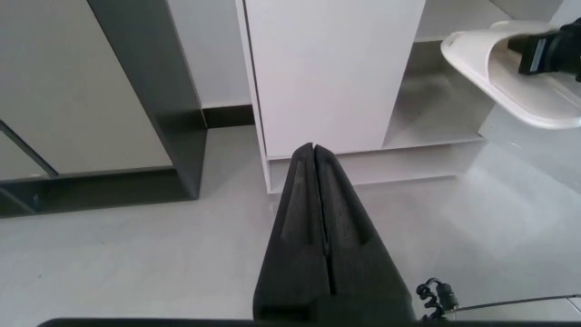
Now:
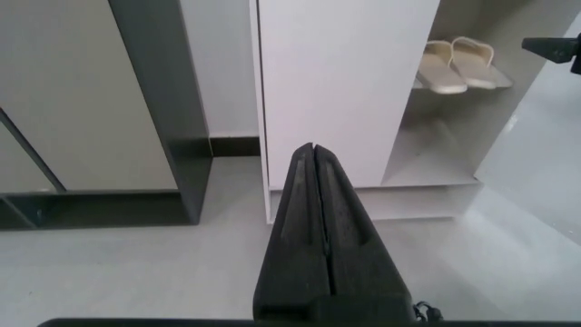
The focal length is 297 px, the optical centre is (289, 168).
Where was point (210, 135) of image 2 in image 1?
[202, 106]
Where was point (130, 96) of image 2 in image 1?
[109, 72]
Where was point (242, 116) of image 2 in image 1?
[235, 87]
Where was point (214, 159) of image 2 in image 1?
[209, 130]
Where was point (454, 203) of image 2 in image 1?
[456, 161]
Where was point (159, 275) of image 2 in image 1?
[164, 252]
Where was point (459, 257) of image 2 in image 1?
[462, 215]
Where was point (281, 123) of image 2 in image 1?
[275, 90]
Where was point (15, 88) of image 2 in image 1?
out of view
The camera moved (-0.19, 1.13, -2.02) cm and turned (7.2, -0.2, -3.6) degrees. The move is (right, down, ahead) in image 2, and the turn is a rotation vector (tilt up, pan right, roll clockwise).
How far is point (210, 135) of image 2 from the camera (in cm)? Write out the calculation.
Same point in image 1: (202, 106)
Lens distortion: small
Corrected for the turn = (202, 106) rotated by (-7.2, 0.2, 3.6) degrees = (208, 139)
Parallax in y = 139 - 135 = 4 px, too small to triangulate
Depth by eye ≈ 84.4 cm
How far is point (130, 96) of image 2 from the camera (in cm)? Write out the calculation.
Same point in image 1: (109, 72)
Lens distortion: small
Corrected for the turn = (109, 72) rotated by (-7.2, 0.2, 3.6) degrees = (121, 101)
Parallax in x = 121 - 130 = -9 px, too small to triangulate
Depth by eye ≈ 47.4 cm
